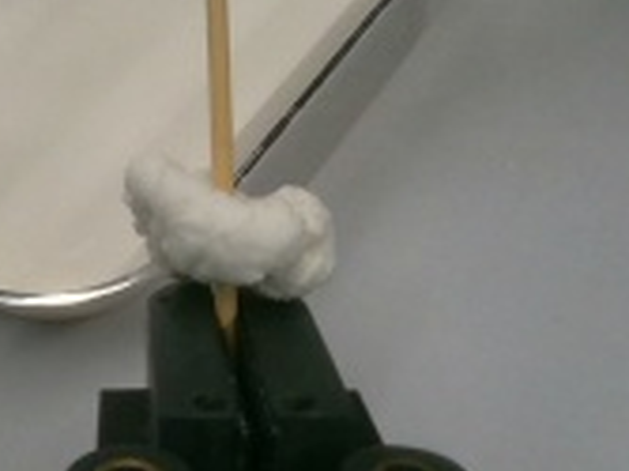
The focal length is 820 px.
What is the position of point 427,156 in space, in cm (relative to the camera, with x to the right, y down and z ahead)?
(2.2, -1.6, 17.7)

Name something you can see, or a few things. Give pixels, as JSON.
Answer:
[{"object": "thin wooden skewer", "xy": [216, 54]}]

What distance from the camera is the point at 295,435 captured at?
0.227ft

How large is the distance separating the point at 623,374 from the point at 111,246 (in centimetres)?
9.3

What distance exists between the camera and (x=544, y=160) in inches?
7.13

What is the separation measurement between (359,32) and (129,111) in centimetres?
4.8

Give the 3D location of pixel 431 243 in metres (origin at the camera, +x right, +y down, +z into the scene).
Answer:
(0.021, 0.002, 0.165)

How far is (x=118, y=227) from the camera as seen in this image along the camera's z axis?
15.2cm

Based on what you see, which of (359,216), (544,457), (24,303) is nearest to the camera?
(24,303)

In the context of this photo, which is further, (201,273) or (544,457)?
(544,457)

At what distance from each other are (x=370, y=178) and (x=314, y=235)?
8.8cm

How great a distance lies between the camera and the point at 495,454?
0.14 m

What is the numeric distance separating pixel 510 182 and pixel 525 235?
0.50 inches

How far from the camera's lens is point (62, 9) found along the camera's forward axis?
0.18 m

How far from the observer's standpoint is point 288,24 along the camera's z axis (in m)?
0.19

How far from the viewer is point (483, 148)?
18.0cm

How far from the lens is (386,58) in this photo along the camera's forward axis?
19.1 centimetres

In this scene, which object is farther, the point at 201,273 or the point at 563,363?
the point at 563,363
